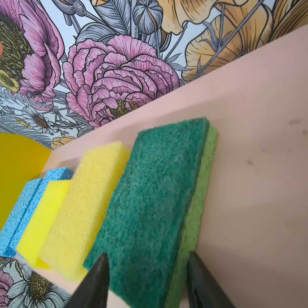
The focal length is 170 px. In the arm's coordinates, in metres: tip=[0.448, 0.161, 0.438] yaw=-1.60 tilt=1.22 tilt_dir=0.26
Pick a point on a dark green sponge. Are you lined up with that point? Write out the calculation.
Dark green sponge: pixel (154, 192)
Where the gripper would land if it went straight down: (146, 261)
Gap right in the picture ~ 0.009 m
Gap up in the picture ~ 0.035 m
Picture right, in the arm's axes = (cos(yaw), sin(yaw)) = (cos(-1.60), sin(-1.60)) = (-0.029, -1.000)
Picture up, in the arm's axes = (-sin(yaw), cos(yaw)) = (1.000, -0.029)
Move = gap right * picture right + gap up * picture up = 0.009 * (-0.029, -1.000) + 0.035 * (1.000, -0.029) = (0.035, -0.010) m
New position = tip + move = (0.448, 0.161) + (0.035, -0.010) = (0.483, 0.151) m
Length of the move = sqrt(0.035**2 + (-0.010)**2) = 0.036 m
Lined up (within 0.02 m)? 0.036 >= 0.02, so no
